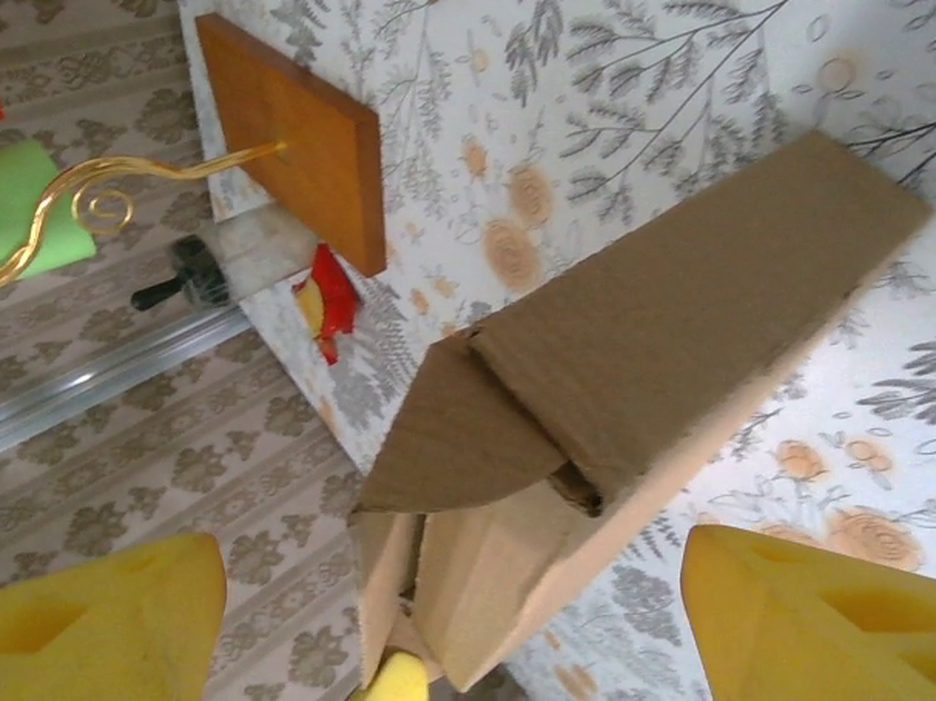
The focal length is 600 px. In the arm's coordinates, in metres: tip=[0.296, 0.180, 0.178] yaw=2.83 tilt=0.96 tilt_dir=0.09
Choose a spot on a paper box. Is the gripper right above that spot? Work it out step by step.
Paper box: at (554, 422)
Going straight down, the gripper lands at: (604, 443)
Gap right in the image: about -0.006 m
Gap up in the image: about 0.005 m
Image right, in the arm's axes = (cos(yaw), sin(yaw)) = (cos(2.83), sin(2.83)) = (-0.952, 0.307)
Image up, in the arm's axes = (-sin(yaw), cos(yaw)) = (-0.307, -0.952)
Move = gap right * image right + gap up * image up = -0.006 * (-0.952, 0.307) + 0.005 * (-0.307, -0.952) = (0.004, -0.007) m
Target = tip + move = (0.296, 0.180) + (0.004, -0.007) = (0.300, 0.173) m
Distance to move = sqrt(0.004^2 + (-0.007)^2) = 0.008 m
Lined up (within 0.02 m)? 0.008 < 0.02, so yes
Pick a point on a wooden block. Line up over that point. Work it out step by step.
Wooden block: at (324, 177)
Going straight down, the gripper lands at: (604, 443)
Gap right in the image: about -0.305 m
Gap up in the image: about -0.114 m (as if seen from straight overhead; perspective puts the point's pixel above the landing spot)
Image right, in the arm's axes = (cos(yaw), sin(yaw)) = (cos(2.83), sin(2.83)) = (-0.952, 0.307)
Image up, in the arm's axes = (-sin(yaw), cos(yaw)) = (-0.307, -0.952)
Move = gap right * image right + gap up * image up = -0.305 * (-0.952, 0.307) + (-0.114) * (-0.307, -0.952) = (0.325, 0.015) m
Target = tip + move = (0.296, 0.180) + (0.325, 0.015) = (0.621, 0.195) m
Distance to move = sqrt(0.325^2 + 0.015^2) = 0.325 m
Lined up to begin with (within 0.02 m)? 0.325 >= 0.02, so no
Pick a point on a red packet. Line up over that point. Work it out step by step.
Red packet: at (327, 299)
Going straight down, the gripper lands at: (604, 443)
Gap right in the image: about -0.320 m
Gap up in the image: about -0.227 m (as if seen from straight overhead; perspective puts the point's pixel above the landing spot)
Image right, in the arm's axes = (cos(yaw), sin(yaw)) = (cos(2.83), sin(2.83)) = (-0.952, 0.307)
Image up, in the arm's axes = (-sin(yaw), cos(yaw)) = (-0.307, -0.952)
Move = gap right * image right + gap up * image up = -0.320 * (-0.952, 0.307) + (-0.227) * (-0.307, -0.952) = (0.374, 0.118) m
Target = tip + move = (0.296, 0.180) + (0.374, 0.118) = (0.670, 0.298) m
Distance to move = sqrt(0.374^2 + 0.118^2) = 0.392 m
Lined up to begin with (within 0.02 m)? 0.392 >= 0.02, so no
